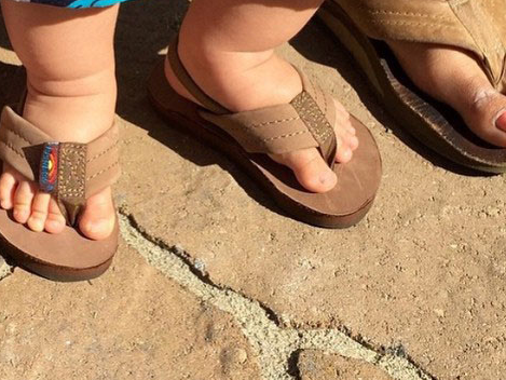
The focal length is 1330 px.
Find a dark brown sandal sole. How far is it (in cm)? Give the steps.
Position in the image: (262, 163)
Endpoints: (148, 94), (368, 211)
Size in the image = √((368 − 148)² + (211 − 94)²) = 249 px
True size ≈ 13.0 cm
Distance = focal length × true size / size in the image = 1330 × 13.0 / 249 = 69.4 cm
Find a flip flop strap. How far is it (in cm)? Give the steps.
Position in the image: (270, 120)
Endpoints: (175, 75), (334, 137)
Size in the image = √((334 − 175)² + (137 − 75)²) = 171 px
True size ≈ 8.7 cm
Distance = focal length × true size / size in the image = 1330 × 8.7 / 171 = 67.7 cm
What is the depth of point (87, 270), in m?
0.63
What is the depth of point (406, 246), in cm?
67.4
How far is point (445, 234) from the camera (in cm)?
68.1
